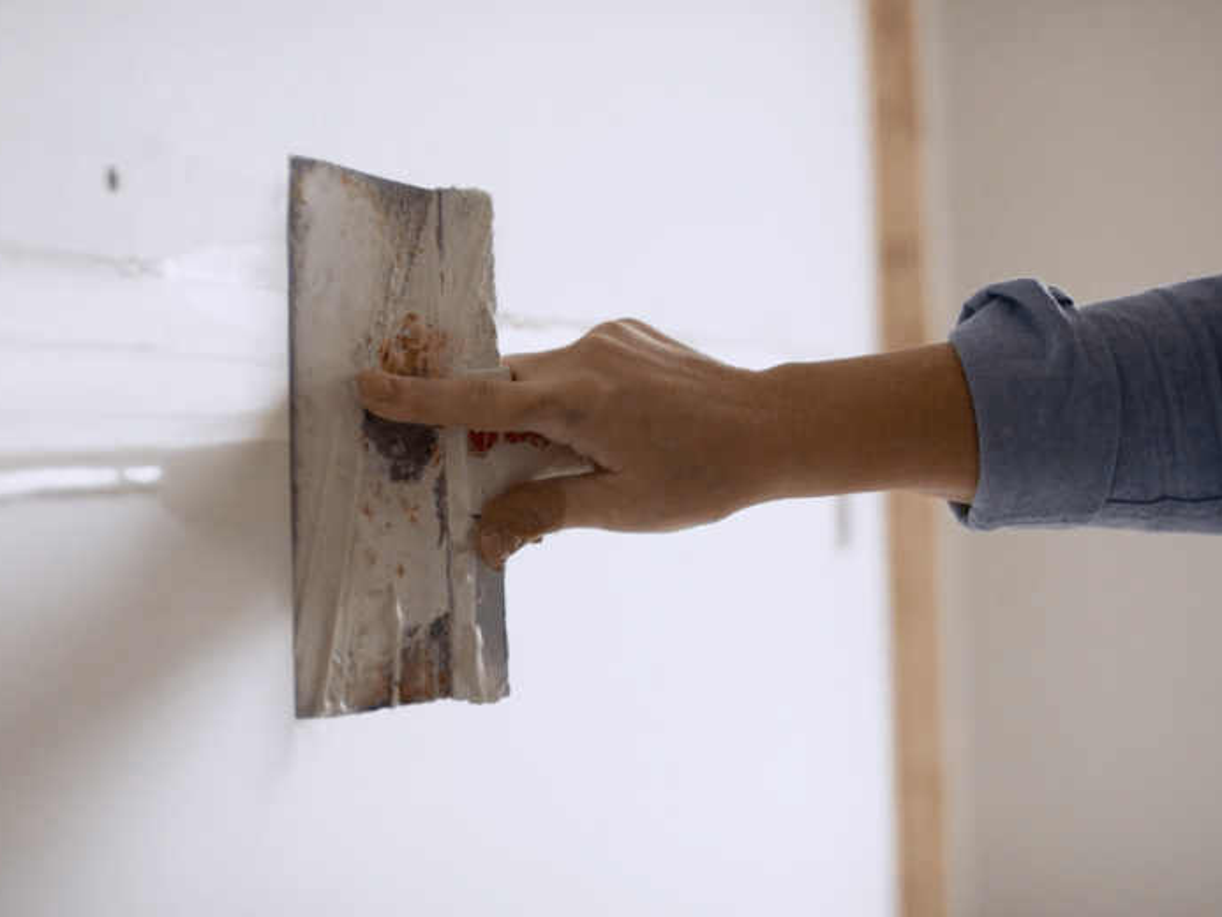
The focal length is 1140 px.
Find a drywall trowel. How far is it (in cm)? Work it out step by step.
Position in the image: (380, 469)
Edges: (380, 178), (406, 702)
Apparent span = sqrt((406 - 380)^2 + (702 - 178)^2) = 525 px
True span: about 23.5 cm
Depth = focal length * true span / apparent span = 1140 * 23.5 / 525 = 51.0 cm
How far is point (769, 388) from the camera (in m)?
0.537
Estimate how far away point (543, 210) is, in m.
0.703
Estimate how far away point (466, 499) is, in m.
0.525
